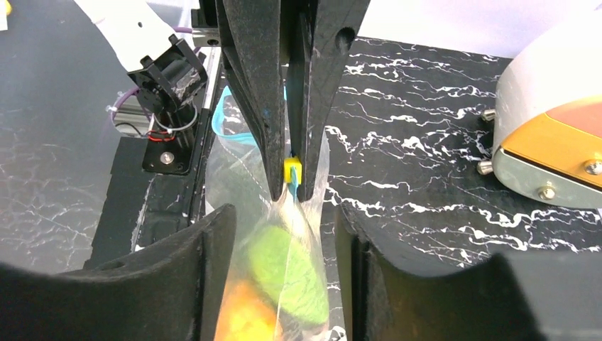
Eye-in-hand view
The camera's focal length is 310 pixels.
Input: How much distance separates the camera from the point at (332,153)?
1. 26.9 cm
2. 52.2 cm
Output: 2
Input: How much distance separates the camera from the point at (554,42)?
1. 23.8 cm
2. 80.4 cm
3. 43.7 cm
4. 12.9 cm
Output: 3
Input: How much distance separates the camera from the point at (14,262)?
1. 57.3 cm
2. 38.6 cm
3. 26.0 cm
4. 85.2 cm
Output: 2
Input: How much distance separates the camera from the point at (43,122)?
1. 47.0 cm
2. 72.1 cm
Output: 1
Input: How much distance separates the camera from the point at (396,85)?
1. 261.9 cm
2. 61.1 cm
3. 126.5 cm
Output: 2
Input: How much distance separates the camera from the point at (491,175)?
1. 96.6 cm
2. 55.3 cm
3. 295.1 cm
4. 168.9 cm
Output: 2
